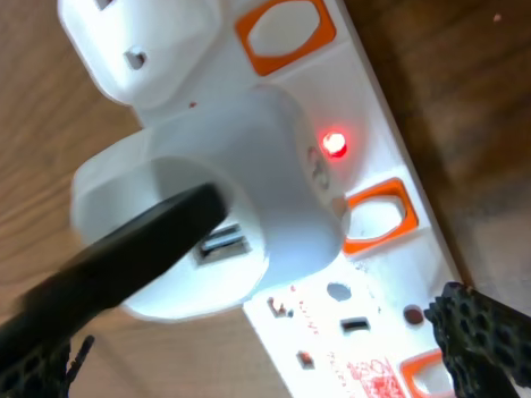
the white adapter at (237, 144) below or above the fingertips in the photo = Above.
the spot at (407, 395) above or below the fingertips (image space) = Below.
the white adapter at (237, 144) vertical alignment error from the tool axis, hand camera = Up: 5.0 centimeters.
